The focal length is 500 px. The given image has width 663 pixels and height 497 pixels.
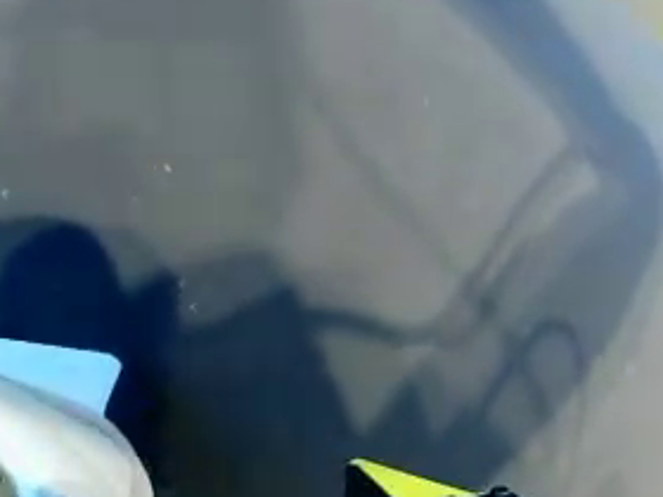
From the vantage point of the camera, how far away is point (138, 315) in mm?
175

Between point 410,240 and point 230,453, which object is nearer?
point 230,453

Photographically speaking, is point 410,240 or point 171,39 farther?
point 410,240

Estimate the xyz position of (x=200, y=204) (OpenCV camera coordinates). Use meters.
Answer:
(-0.051, -0.017, 0.192)

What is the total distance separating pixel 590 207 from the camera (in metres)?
0.32

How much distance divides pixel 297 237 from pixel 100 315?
8.6cm

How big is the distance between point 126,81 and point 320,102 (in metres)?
0.09

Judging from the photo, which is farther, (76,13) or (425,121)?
(425,121)

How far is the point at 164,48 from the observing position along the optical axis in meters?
0.19

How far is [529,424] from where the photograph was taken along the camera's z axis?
0.883 feet

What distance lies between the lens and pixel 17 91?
16.2cm

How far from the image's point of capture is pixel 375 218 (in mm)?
230

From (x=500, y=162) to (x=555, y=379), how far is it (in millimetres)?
132

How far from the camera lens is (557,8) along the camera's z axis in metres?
0.35

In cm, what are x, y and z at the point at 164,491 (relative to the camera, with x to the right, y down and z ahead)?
(-6.0, 9.5, 17.0)

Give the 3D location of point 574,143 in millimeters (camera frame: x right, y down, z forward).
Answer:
(179, -74, 324)

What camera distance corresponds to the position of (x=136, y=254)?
0.582 feet

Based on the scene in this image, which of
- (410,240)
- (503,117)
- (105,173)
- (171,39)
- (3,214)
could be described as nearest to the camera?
(3,214)

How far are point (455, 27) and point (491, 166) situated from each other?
87 mm

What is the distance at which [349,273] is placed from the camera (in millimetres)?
220

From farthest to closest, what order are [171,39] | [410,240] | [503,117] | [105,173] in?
1. [503,117]
2. [410,240]
3. [171,39]
4. [105,173]

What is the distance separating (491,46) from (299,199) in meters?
0.18

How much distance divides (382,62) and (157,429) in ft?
0.67
